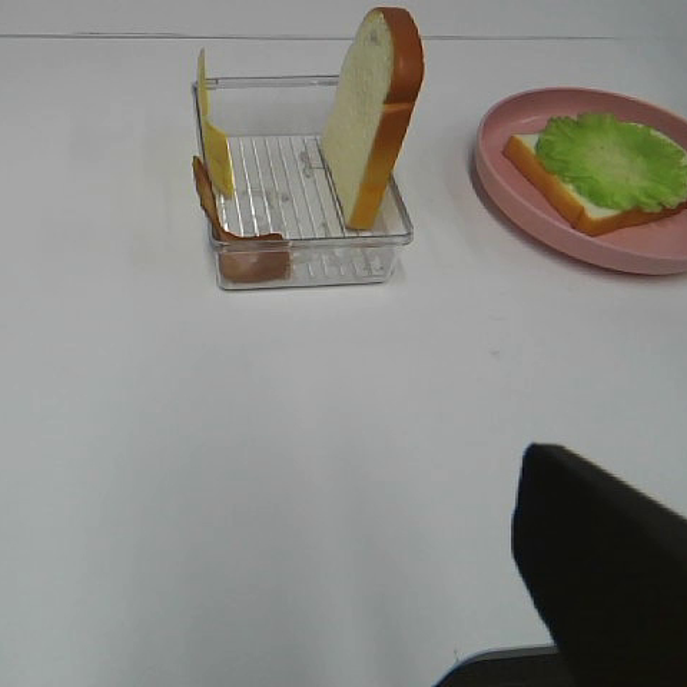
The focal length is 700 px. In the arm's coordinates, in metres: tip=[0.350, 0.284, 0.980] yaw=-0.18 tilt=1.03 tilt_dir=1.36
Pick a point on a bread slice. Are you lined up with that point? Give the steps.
Bread slice: pixel (382, 65)
Spot straight below the gripper: below the picture
Offset right in the picture ≈ 0.100 m
Offset up in the picture ≈ 0.360 m
Picture right, in the arm's axes = (cos(yaw), sin(yaw)) = (cos(-0.18), sin(-0.18)) = (0.984, -0.179)
Picture up, in the arm's axes = (-sin(yaw), cos(yaw)) = (0.179, 0.984)
Move = offset right · picture right + offset up · picture up = 0.100 · (0.984, -0.179) + 0.360 · (0.179, 0.984) = (0.163, 0.336) m
New position = tip + move = (0.350, 0.284) + (0.163, 0.336) = (0.513, 0.620) m
Distance to move = √(0.163² + 0.336²) = 0.373 m
Lined up (within 0.02 m)? 0.373 ≥ 0.02, so no
